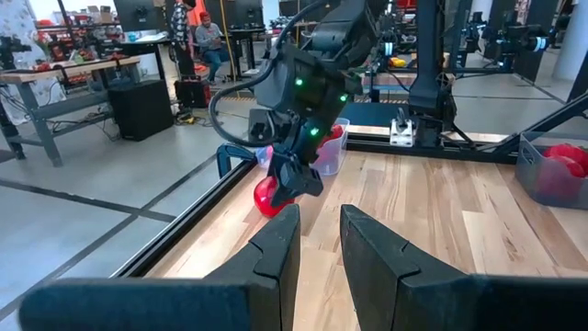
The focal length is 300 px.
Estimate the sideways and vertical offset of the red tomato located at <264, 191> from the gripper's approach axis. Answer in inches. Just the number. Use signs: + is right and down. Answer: [-2.4, 5.6]
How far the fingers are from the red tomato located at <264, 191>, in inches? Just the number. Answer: 14.7
